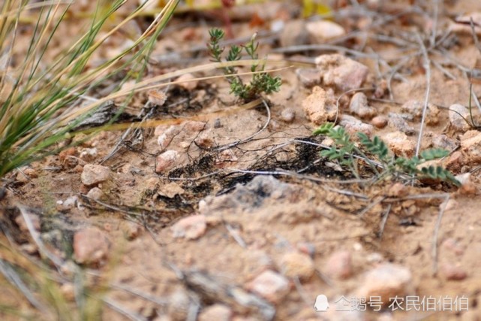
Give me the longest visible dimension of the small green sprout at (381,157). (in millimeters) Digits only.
86

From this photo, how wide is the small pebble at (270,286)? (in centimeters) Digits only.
2.0

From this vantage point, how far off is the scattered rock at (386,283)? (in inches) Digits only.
16.1

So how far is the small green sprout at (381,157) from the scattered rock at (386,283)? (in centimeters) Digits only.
8.6

